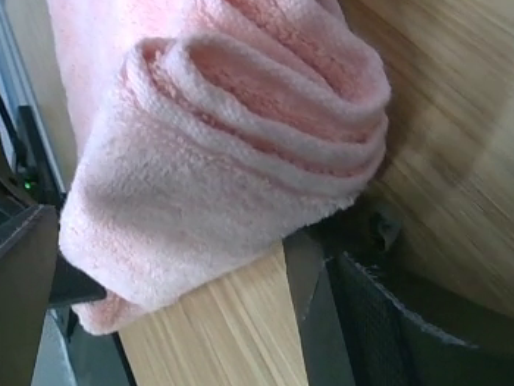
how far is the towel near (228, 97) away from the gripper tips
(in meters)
0.052 m
